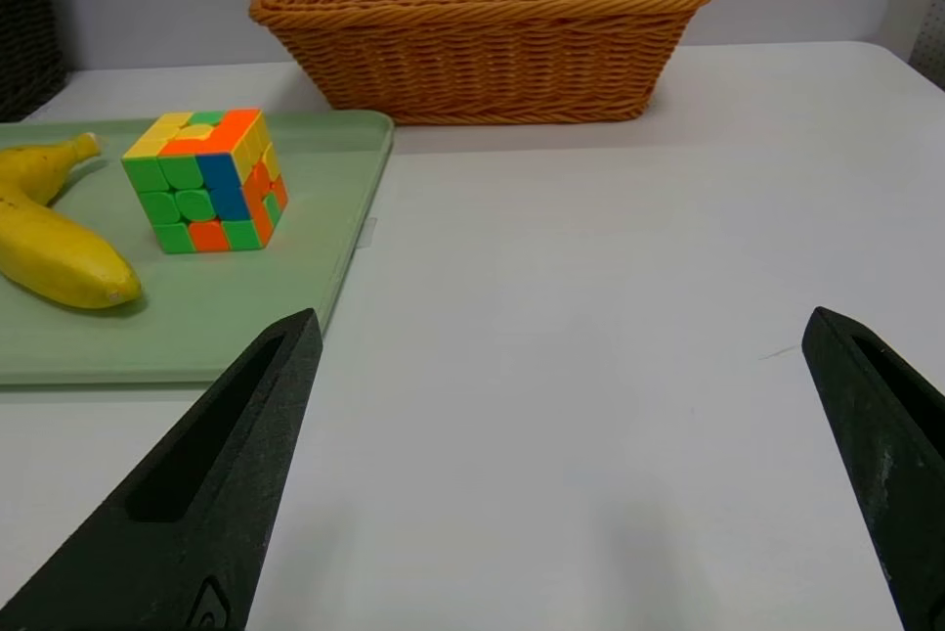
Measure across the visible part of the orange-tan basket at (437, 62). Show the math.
Real size ≈ 24.1 cm
Opposite edges: (298, 62), (665, 62)
Size in the image = 665 − 298 = 367 px
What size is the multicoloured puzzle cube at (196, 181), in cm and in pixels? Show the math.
Real size ≈ 7.4 cm
Opposite edges: (133, 185), (282, 177)
Size in the image = √((282 − 133)² + (185 − 177)²) = 149 px
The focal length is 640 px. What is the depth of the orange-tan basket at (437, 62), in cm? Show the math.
Distance = focal length × real size ÷ size in the image = 640 × 24.1 ÷ 367 = 42.0 cm
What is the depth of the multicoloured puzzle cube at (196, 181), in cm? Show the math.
Distance = focal length × real size ÷ size in the image = 640 × 7.4 ÷ 149 = 31.8 cm
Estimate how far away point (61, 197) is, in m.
0.391
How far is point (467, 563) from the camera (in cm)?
19.9
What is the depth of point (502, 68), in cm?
41.8
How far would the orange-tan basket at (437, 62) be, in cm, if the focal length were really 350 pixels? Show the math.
Distance = focal length × real size ÷ size in the image = 350 × 24.1 ÷ 367 = 23.0 cm
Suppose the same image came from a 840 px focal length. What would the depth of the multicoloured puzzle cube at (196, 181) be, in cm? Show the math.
Distance = focal length × real size ÷ size in the image = 840 × 7.4 ÷ 149 = 41.7 cm
